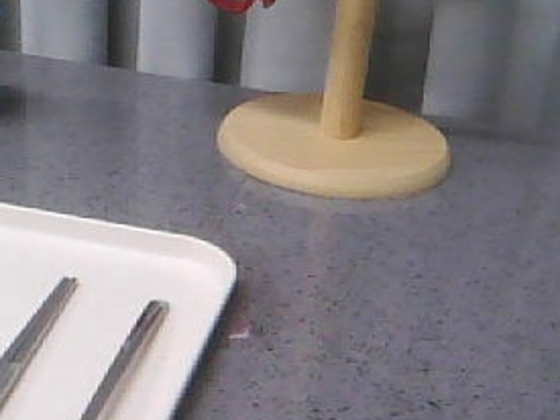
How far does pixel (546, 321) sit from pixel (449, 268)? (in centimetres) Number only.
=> 6.1
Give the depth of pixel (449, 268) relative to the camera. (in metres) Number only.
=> 0.522
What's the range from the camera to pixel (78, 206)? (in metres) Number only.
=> 0.544
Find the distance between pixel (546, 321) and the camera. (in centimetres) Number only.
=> 48.1
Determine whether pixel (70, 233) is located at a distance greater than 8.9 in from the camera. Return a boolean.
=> true
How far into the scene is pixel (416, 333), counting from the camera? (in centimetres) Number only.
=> 46.0
